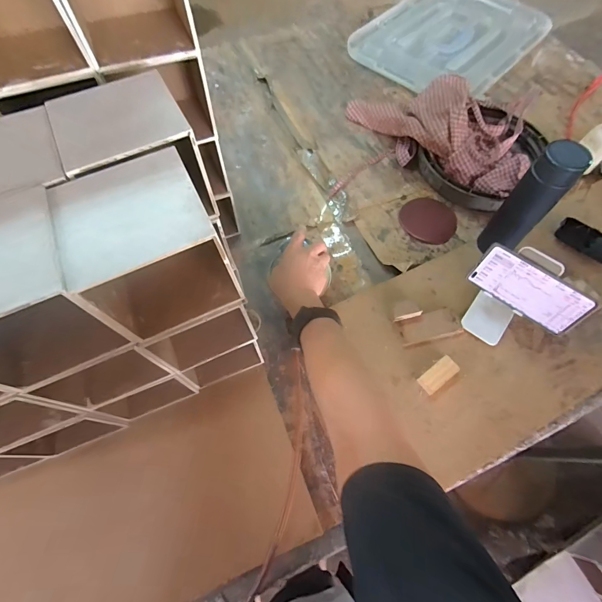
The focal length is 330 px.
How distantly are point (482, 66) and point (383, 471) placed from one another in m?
1.096

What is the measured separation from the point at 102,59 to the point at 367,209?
1.598 feet

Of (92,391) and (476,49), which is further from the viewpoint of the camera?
(476,49)

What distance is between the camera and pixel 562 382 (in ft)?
1.697

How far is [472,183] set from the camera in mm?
674

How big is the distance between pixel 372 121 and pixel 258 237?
397 mm

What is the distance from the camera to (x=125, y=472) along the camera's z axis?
492 millimetres

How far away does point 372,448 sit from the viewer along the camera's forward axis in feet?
0.848

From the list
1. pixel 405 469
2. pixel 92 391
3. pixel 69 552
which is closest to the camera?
pixel 405 469

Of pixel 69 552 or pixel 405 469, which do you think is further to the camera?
pixel 69 552

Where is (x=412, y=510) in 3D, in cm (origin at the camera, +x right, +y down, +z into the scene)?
(7.2, 13.5, 21.1)

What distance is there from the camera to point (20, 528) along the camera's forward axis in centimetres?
45.3

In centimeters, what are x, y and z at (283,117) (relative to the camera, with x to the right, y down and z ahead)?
(-4.3, -44.7, 80.7)

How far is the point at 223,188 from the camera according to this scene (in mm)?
565

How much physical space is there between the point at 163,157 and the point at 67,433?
0.446 meters

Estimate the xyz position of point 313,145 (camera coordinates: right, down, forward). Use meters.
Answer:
(0.029, -0.357, 0.760)

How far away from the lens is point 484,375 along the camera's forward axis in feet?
1.724

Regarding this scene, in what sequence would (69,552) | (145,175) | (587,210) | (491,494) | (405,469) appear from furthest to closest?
1. (491,494)
2. (587,210)
3. (69,552)
4. (145,175)
5. (405,469)

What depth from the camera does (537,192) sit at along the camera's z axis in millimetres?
494

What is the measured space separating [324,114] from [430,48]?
0.432 meters

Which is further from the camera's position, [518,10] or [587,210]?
[518,10]

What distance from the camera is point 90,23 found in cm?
38.8

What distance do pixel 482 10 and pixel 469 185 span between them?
0.812m
